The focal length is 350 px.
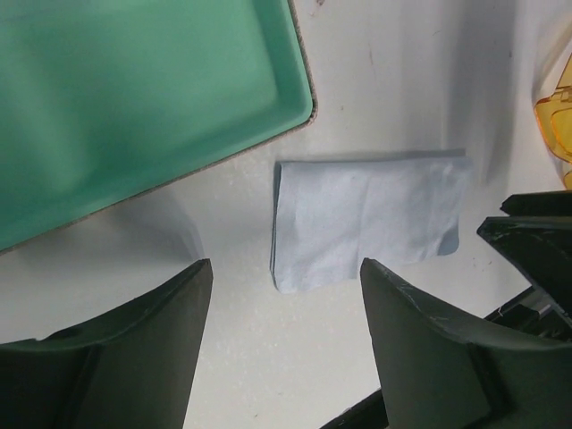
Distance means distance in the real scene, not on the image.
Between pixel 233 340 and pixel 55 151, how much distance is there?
0.377ft

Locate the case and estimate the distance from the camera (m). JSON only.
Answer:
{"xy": [135, 99], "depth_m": 0.124}

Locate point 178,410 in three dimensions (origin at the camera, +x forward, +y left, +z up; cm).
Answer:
(10.3, 3.3, -5.8)

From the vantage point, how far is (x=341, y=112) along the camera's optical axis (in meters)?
0.168

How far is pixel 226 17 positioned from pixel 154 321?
11.1cm

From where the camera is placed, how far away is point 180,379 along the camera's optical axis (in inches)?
4.13

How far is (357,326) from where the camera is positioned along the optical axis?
22.0 cm

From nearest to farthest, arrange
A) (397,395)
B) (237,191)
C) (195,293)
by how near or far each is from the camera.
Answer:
(397,395), (195,293), (237,191)

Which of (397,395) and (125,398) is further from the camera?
(397,395)

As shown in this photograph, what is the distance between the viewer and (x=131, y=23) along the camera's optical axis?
0.117m

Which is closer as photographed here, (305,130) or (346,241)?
(305,130)

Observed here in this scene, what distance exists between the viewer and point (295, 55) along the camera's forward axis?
0.135m

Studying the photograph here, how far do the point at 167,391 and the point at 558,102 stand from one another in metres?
0.283

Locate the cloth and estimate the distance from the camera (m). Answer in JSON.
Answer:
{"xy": [366, 215], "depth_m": 0.195}

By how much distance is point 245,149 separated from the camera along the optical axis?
0.471ft

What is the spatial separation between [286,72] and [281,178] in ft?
0.149

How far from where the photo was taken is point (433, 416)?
0.250ft

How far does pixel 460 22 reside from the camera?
0.189 m

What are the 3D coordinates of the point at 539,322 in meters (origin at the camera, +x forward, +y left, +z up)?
(0.352, -0.255, -0.107)
